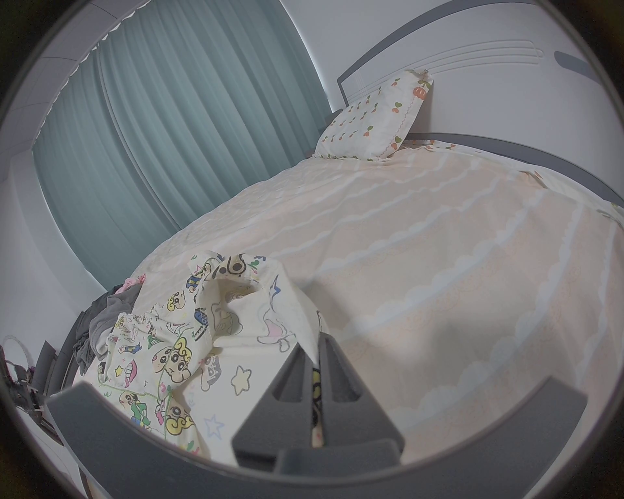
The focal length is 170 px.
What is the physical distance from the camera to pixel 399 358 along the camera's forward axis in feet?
0.315

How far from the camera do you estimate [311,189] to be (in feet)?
1.466

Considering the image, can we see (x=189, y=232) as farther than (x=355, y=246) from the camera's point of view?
Yes

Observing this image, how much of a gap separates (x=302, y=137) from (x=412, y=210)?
142.6cm

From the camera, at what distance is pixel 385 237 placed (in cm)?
19.4

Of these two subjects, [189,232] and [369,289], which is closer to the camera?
[369,289]

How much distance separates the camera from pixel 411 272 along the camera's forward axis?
0.145 metres

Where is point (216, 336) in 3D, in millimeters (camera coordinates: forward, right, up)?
(130, -88, -80)

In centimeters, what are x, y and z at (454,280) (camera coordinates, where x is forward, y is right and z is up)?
(11.8, 12.4, -2.7)

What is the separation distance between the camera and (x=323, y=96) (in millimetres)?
1085

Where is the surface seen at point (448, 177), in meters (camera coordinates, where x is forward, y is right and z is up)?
(0.247, 0.254, 0.135)

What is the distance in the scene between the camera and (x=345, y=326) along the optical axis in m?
0.131

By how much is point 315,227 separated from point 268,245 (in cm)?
9.2

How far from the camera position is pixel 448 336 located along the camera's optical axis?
9.0 centimetres

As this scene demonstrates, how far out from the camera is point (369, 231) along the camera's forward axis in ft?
0.700

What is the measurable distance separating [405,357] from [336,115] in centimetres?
139.7

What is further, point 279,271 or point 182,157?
point 182,157

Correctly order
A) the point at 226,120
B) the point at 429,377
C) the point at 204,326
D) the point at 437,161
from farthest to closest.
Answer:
the point at 226,120 > the point at 437,161 > the point at 204,326 > the point at 429,377

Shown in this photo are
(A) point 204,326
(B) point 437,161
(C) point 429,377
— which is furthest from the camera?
(B) point 437,161

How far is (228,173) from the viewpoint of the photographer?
1.233 m

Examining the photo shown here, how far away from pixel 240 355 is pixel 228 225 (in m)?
0.496

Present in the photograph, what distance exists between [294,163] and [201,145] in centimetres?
80.1

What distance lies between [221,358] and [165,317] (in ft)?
0.658
